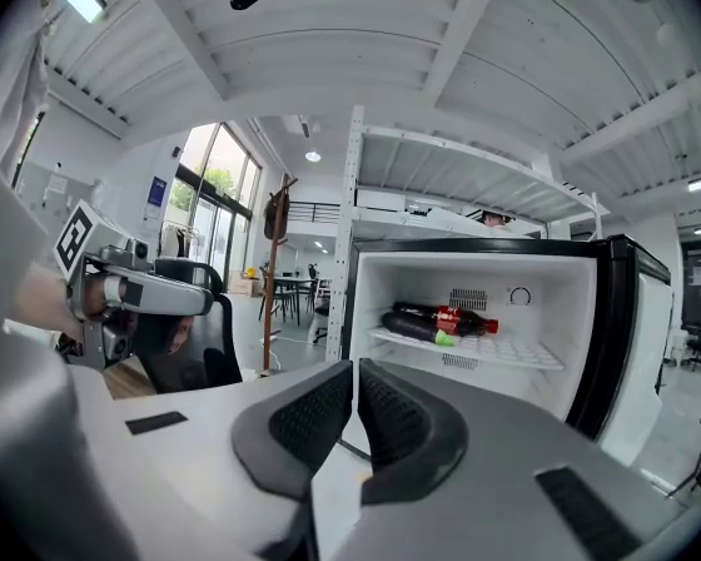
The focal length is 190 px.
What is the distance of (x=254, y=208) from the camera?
18.485 ft

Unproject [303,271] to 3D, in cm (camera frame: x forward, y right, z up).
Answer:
(624.2, -157.2, 30.4)

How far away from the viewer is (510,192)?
3.223 ft

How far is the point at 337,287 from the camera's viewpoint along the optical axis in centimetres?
72.9

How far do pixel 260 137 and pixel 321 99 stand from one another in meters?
4.404

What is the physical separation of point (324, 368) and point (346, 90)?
6.465 ft

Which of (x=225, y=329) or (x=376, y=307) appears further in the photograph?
(x=225, y=329)

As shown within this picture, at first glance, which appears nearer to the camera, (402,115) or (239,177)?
(402,115)

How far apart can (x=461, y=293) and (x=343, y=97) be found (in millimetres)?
1809

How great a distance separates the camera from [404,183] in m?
1.191

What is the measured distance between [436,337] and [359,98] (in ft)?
6.163

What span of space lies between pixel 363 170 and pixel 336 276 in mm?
781

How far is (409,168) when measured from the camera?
98.5 centimetres

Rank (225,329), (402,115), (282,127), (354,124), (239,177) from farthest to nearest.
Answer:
(239,177), (282,127), (402,115), (225,329), (354,124)

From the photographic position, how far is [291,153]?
5.217 meters

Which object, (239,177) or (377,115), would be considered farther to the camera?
(239,177)

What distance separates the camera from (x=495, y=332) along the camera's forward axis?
0.327m

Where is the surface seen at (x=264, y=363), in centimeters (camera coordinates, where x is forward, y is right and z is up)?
(100.7, -49.2, -48.3)

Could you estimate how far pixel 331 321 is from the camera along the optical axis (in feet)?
2.419

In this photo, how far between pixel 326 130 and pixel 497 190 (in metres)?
4.741

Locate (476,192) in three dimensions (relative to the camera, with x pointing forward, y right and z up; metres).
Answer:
(1.107, 0.895, 0.616)

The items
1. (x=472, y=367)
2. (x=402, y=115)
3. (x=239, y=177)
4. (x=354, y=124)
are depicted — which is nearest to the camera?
(x=472, y=367)

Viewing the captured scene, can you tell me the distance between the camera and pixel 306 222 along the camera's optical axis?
635.4cm
